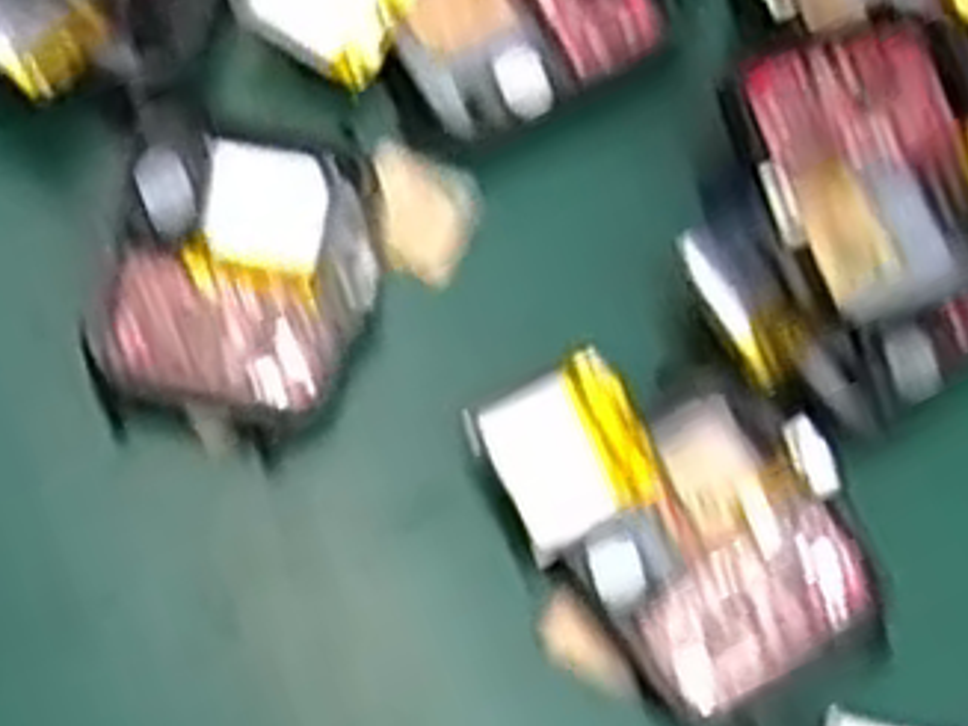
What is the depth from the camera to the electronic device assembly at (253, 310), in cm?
26.4
